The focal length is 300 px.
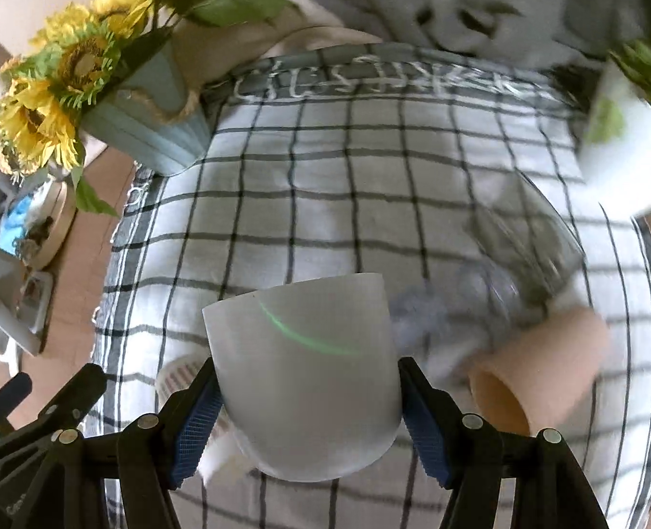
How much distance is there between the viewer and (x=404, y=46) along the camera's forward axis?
29.1cm

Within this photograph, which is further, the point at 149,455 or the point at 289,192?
the point at 289,192

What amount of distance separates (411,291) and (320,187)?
134 mm

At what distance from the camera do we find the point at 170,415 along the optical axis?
0.07 metres

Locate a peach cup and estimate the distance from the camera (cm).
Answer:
(541,373), 13.3 cm

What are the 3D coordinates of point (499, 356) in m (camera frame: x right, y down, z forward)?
(0.112, 0.056, 0.159)

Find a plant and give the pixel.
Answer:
(628, 147)

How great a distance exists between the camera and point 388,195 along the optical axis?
270 mm

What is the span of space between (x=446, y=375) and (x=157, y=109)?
1.176ft

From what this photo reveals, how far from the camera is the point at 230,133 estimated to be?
348mm

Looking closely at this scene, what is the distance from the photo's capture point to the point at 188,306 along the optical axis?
0.26 metres

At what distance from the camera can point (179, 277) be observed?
278mm

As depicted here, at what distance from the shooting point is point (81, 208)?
21.7cm

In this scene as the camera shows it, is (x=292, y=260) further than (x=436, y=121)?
No

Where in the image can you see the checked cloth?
(329, 204)

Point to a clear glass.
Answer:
(522, 243)

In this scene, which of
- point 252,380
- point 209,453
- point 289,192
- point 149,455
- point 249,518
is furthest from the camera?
point 289,192

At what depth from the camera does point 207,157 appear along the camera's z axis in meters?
0.34

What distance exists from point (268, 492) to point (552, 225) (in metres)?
0.33

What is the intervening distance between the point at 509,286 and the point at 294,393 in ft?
0.70

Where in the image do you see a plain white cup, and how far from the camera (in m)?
(305,378), 0.076 m

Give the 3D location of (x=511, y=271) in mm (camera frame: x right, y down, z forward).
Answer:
(159, 4, 218)
